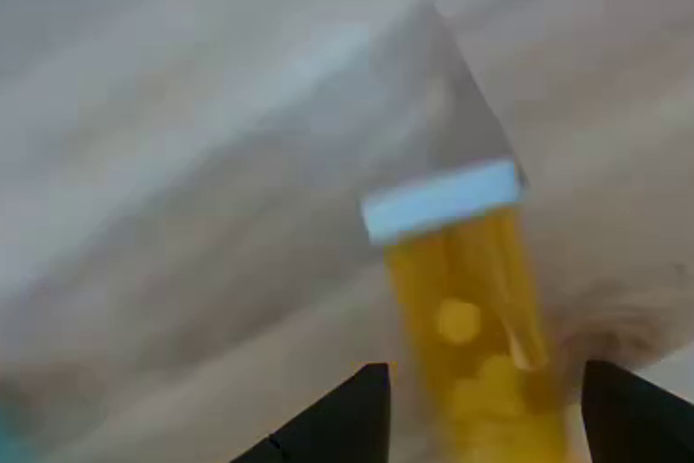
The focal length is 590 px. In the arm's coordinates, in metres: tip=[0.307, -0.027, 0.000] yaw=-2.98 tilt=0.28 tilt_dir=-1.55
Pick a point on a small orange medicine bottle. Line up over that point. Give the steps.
Small orange medicine bottle: pixel (482, 391)
Where the gripper would land: (485, 385)
Offset right in the image ≈ 0.000 m
Offset up in the image ≈ -0.001 m
Image right, in the arm's axes = (cos(yaw), sin(yaw)) = (cos(-2.98), sin(-2.98)) = (-0.987, -0.161)
Image up, in the arm's axes = (-sin(yaw), cos(yaw)) = (0.161, -0.987)
Move = offset right * image right + offset up * image up = 0.000 * (-0.987, -0.161) + (-0.001) * (0.161, -0.987) = (0.000, 0.001) m
Goal = tip + move = (0.307, -0.027) + (0.000, 0.001) = (0.307, -0.026) m
Length of the move = sqrt(0.000^2 + 0.001^2) = 0.001 m
Lined up already (within 0.02 m)? 0.001 < 0.02, so yes
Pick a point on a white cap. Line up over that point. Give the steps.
White cap: pixel (440, 200)
Where the gripper would land: (485, 385)
Offset right in the image ≈ -0.009 m
Offset up in the image ≈ 0.035 m
Image right, in the arm's axes = (cos(yaw), sin(yaw)) = (cos(-2.98), sin(-2.98)) = (-0.987, -0.161)
Image up, in the arm's axes = (-sin(yaw), cos(yaw)) = (0.161, -0.987)
Move = offset right * image right + offset up * image up = -0.009 * (-0.987, -0.161) + 0.035 * (0.161, -0.987) = (0.015, -0.033) m
Goal = tip + move = (0.307, -0.027) + (0.015, -0.033) = (0.322, -0.060) m
Length of the move = sqrt(0.015^2 + (-0.033)^2) = 0.036 m
Lined up already (within 0.02 m)? 0.036 >= 0.02, so no
